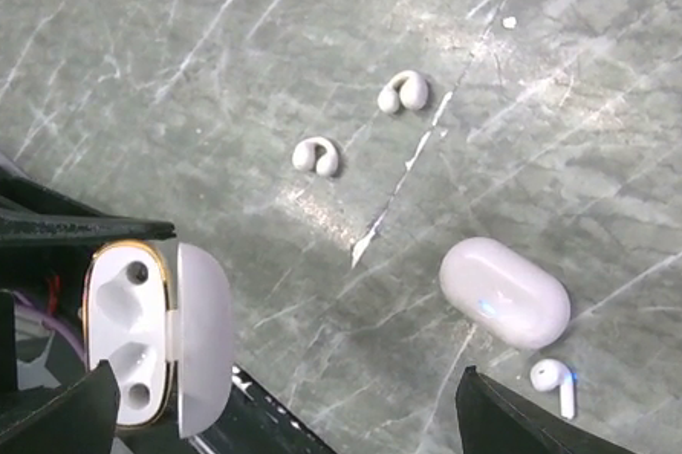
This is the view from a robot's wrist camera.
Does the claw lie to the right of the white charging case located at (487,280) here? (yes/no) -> No
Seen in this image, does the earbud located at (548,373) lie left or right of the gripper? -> Right
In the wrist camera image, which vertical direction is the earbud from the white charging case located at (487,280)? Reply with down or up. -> Down
